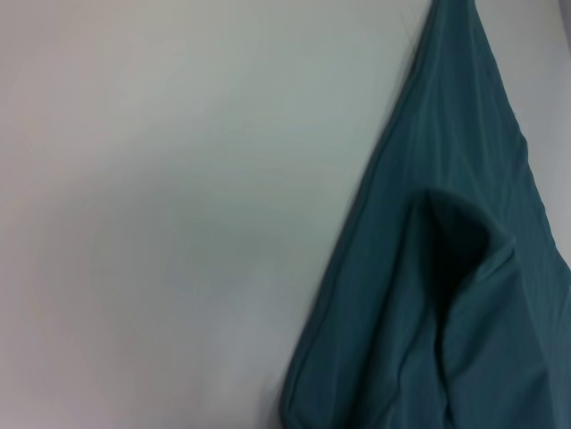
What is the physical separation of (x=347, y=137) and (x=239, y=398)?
12.6cm

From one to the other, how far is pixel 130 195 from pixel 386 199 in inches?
5.65

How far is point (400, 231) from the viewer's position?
26.5cm

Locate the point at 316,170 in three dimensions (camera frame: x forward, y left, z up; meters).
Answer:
(0.219, -0.015, 0.019)

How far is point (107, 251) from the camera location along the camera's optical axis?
13.7 cm

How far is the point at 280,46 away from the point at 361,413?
0.144 meters

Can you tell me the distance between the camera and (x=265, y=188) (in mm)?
191

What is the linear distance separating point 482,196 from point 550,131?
296 mm

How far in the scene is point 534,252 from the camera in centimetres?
49.3

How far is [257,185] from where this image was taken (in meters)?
0.188

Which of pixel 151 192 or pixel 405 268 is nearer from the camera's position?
pixel 151 192

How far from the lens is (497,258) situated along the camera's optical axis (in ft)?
0.792

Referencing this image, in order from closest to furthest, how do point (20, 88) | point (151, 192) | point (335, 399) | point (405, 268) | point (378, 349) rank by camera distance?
point (20, 88), point (151, 192), point (335, 399), point (378, 349), point (405, 268)

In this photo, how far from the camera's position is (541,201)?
20.85 inches

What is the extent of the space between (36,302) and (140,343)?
0.101 feet

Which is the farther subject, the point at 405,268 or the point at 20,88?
the point at 405,268

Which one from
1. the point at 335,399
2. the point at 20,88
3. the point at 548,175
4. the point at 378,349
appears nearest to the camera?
the point at 20,88

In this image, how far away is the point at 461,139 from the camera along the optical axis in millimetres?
362

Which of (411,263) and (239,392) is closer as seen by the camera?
(239,392)

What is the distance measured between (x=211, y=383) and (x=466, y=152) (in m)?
0.268

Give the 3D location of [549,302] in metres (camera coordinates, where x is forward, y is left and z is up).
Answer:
(0.518, -0.254, -0.080)

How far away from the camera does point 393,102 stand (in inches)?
11.33

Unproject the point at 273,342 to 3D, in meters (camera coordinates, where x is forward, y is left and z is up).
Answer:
(0.185, 0.002, -0.042)
